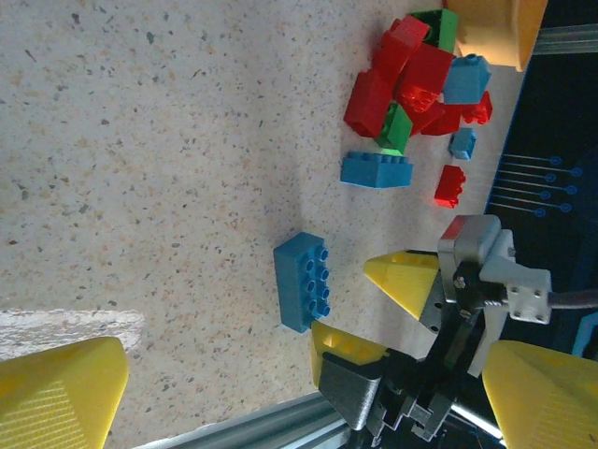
Which side of the blue brick @ (468,79), left or right as the camera sees it, would you poke so that it slides farther from the blue lego @ (300,259)? left
If a scanner moves across this frame right to left, which of the blue brick @ (468,79) or the blue lego @ (300,259) gets scanned earlier? the blue brick
Would lifting the green brick @ (397,126) straight up in the picture leave it on the left side of the image? no
If the gripper ignored the item closer to the image's bottom edge, which of the blue lego @ (300,259) or the green brick @ (397,126) would it pick? the green brick
